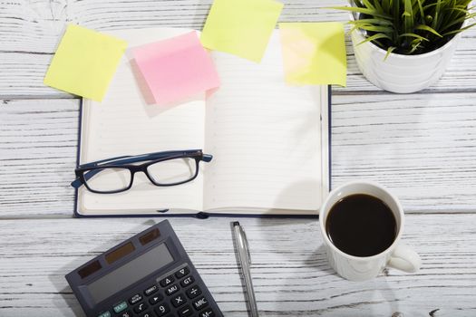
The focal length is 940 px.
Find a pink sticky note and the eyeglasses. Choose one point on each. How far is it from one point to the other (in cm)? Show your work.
Pink sticky note: pixel (176, 68), depth ≈ 104.6 cm
Eyeglasses: pixel (152, 169), depth ≈ 101.9 cm
Offset across the image ≈ 11.5 cm
Depth offset = 104.6 − 101.9 = 2.7 cm
Straight-line distance = √(offset across the image² + depth offset²) = √(11.5² + 2.7²) = 11.8 cm
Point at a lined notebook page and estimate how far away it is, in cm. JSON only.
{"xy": [140, 137], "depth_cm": 103.3}
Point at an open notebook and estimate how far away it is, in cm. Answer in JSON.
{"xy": [221, 126], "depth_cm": 102.3}
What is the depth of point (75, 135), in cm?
104.7
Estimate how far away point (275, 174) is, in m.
1.00
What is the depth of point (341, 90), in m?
1.03
